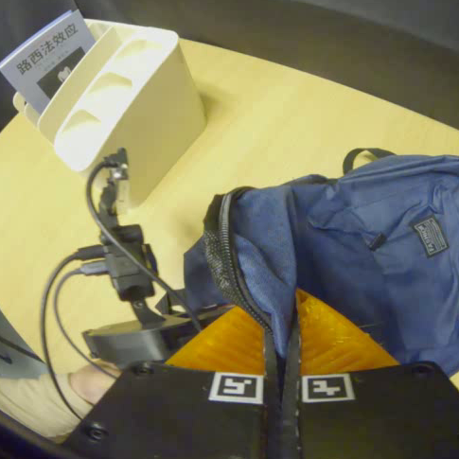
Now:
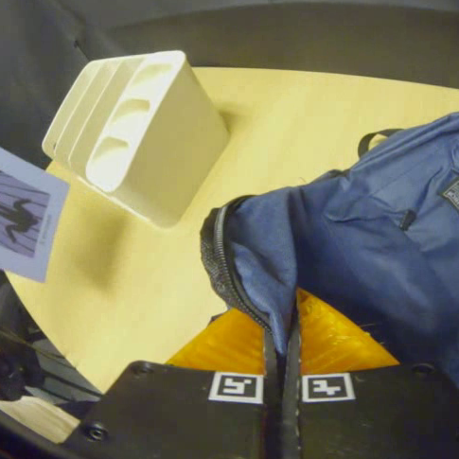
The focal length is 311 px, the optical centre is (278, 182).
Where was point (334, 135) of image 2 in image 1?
[313, 142]
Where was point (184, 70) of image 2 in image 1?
[174, 52]
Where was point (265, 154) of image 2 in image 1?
[238, 150]
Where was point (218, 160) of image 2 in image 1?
[189, 147]
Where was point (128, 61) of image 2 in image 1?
[118, 28]
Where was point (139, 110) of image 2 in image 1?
[120, 85]
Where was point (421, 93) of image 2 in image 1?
[406, 119]
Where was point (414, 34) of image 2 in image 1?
[418, 62]
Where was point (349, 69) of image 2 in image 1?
[341, 78]
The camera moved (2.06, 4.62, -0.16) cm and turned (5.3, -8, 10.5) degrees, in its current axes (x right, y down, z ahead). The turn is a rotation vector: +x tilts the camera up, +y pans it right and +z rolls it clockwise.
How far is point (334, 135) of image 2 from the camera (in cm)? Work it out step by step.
In image 1: (313, 142)
Lens distortion: too large to triangulate
Estimated depth ≈ 49.1 cm
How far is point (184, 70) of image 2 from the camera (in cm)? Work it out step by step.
In image 1: (174, 52)
Lens distortion: too large to triangulate
Estimated depth ≈ 40.9 cm
